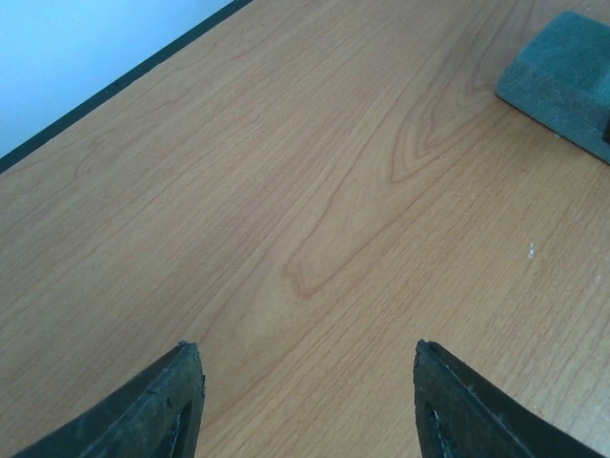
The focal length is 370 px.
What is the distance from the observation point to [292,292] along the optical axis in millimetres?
205

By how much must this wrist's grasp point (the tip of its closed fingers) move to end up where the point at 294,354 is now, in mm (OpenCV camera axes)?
(-5, 29, 95)

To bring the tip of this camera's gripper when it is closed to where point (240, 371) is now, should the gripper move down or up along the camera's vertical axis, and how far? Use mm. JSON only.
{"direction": "down", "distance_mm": 36}

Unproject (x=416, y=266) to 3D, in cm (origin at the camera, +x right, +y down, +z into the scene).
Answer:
(6.4, 2.0, 20.8)

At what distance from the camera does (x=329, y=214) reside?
225mm

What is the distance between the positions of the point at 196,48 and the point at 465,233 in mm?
241

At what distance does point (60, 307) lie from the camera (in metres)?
0.20

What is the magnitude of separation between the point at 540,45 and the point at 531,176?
83 mm

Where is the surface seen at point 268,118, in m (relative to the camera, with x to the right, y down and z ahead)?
(-0.023, -0.077, 0.258)

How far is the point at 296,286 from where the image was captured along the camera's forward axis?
0.675ft

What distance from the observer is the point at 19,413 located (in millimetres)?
182

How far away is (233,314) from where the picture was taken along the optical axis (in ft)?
0.66

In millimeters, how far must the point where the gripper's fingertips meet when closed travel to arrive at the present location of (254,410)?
102

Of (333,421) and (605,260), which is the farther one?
(605,260)

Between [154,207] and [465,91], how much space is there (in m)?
0.23

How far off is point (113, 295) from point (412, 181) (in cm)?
18.8

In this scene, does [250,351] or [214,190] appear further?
[214,190]

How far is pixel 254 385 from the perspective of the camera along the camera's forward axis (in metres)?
0.18

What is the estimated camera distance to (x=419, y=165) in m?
0.24

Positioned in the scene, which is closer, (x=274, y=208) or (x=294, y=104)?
(x=274, y=208)

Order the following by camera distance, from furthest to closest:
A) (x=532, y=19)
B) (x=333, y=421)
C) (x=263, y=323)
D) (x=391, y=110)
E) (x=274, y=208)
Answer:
(x=532, y=19)
(x=391, y=110)
(x=274, y=208)
(x=263, y=323)
(x=333, y=421)

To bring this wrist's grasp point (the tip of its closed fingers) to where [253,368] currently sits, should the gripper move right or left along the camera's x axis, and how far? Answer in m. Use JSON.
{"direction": "left", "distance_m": 0.026}

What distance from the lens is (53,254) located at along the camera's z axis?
21.9 centimetres

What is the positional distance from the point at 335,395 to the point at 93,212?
0.588ft

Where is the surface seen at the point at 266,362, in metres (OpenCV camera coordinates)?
(-0.018, 0.067, 0.189)

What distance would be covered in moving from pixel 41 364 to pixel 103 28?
0.23 meters

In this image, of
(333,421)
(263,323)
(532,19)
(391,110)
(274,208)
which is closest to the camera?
(333,421)
